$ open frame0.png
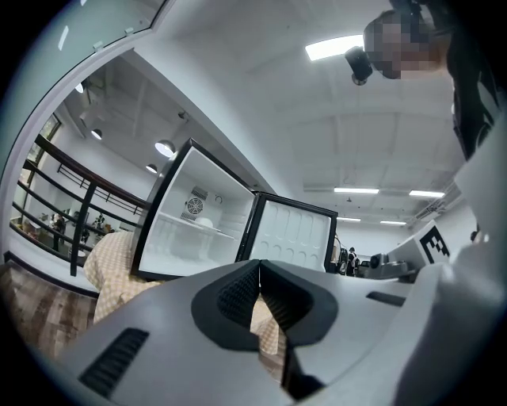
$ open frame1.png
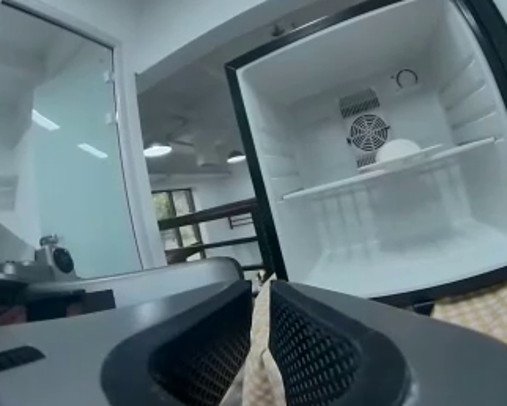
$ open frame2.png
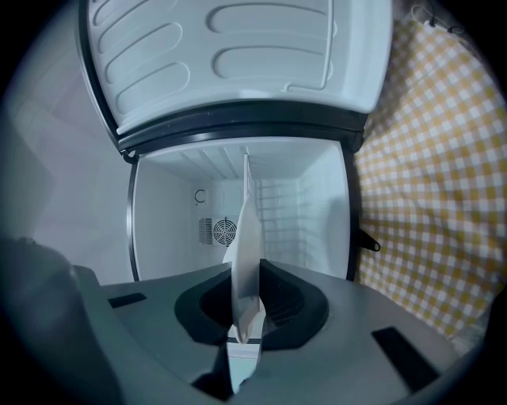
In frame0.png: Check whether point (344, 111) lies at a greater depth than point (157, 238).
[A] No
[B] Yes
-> B
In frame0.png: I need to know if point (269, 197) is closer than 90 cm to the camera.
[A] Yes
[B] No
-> A
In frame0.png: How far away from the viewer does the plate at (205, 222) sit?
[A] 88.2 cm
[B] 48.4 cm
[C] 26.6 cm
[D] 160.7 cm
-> B
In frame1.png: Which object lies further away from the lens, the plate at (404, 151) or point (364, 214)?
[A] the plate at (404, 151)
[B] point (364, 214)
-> B
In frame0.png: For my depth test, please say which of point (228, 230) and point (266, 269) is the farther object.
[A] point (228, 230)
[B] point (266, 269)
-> A
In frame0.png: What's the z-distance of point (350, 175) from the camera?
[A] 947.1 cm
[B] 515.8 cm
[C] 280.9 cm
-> C
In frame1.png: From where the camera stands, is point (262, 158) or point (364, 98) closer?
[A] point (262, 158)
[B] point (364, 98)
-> A
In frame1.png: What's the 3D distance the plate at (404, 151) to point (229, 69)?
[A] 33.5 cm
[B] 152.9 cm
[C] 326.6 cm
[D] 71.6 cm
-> A
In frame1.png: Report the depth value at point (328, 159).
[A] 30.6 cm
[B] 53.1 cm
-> B
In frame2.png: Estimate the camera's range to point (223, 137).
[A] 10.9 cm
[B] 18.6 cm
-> B
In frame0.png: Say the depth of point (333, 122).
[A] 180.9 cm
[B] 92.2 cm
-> A
